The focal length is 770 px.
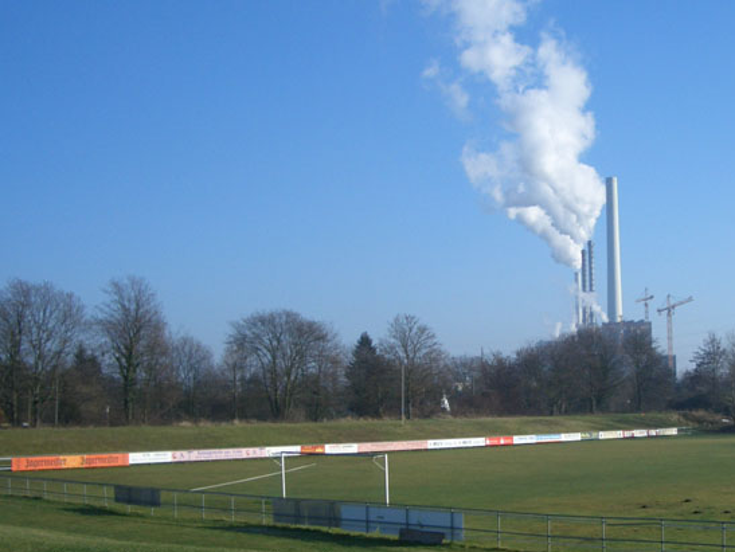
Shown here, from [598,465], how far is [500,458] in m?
10.3

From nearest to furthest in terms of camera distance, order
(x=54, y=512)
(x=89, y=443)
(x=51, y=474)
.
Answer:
(x=54, y=512) < (x=51, y=474) < (x=89, y=443)

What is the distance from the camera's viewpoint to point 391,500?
124ft

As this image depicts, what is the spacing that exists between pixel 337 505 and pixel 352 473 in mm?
21534

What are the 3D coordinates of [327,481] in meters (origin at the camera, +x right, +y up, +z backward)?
(-2.41, -12.29, -46.04)

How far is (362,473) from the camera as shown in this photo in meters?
47.4

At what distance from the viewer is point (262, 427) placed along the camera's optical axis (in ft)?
258

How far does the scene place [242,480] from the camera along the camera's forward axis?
4751cm

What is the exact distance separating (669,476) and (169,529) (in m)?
33.2

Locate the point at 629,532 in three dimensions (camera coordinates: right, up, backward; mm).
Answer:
(9440, -9252, -27824)

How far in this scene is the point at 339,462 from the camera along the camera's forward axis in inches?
1833

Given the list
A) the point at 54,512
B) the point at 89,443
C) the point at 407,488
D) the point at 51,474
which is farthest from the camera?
the point at 89,443

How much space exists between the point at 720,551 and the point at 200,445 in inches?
2070

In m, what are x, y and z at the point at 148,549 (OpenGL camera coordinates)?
(-5.22, -6.53, -18.33)

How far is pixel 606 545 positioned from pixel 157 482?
29142 millimetres

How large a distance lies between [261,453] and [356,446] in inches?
358

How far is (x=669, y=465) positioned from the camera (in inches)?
2224

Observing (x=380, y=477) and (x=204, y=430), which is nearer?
(x=380, y=477)

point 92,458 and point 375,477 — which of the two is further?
point 92,458

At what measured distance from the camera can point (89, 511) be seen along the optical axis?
33761 millimetres

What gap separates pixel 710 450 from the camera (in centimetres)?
7180

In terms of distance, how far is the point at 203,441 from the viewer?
7086cm
